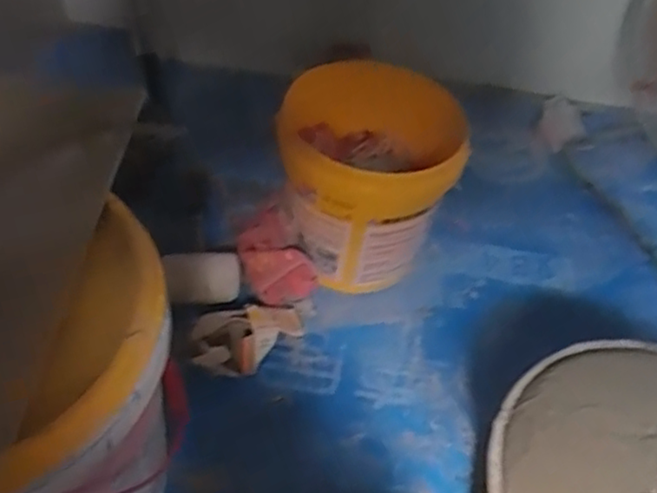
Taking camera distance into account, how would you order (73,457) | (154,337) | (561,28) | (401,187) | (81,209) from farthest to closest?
(561,28) > (401,187) > (81,209) > (154,337) > (73,457)

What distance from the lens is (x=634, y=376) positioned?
59.7cm

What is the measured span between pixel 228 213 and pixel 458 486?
535 millimetres

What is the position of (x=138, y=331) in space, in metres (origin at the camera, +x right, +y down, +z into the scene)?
(-0.136, 0.060, 0.466)

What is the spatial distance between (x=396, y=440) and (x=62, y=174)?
49.9 cm

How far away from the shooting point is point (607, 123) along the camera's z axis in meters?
1.29

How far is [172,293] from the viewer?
0.86 metres

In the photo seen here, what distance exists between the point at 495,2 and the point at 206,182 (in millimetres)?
1148

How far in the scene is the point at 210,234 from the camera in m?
1.06

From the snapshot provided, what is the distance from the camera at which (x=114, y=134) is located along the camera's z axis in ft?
1.87

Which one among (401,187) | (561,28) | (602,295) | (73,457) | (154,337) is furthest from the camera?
(561,28)

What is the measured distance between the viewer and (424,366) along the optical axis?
0.88 metres

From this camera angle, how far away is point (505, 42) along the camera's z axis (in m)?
1.85

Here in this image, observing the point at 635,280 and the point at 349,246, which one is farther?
the point at 635,280

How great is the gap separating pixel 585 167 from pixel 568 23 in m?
0.77

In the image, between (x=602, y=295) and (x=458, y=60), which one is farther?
(x=458, y=60)

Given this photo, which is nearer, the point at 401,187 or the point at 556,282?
the point at 401,187

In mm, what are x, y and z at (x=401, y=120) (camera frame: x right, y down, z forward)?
(113, -195, 1009)

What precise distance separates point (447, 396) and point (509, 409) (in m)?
0.30

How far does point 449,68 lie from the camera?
1913mm

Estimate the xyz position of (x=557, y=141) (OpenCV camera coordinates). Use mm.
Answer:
(434, -198, 1235)

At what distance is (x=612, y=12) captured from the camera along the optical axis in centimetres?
168.0

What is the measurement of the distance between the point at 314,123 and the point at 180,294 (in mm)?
308
